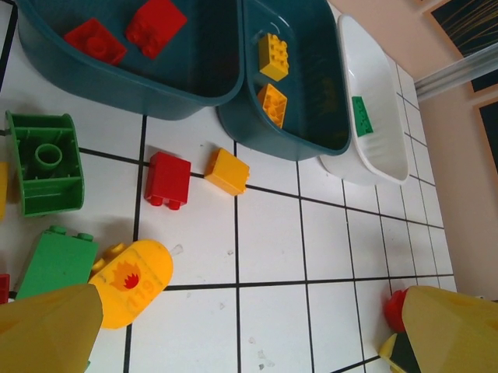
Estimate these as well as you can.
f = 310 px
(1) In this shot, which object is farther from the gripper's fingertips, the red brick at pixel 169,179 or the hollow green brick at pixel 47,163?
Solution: the red brick
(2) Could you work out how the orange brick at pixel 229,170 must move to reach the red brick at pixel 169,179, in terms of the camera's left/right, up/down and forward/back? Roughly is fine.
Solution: 46 mm left, 9 mm down and 44 mm back
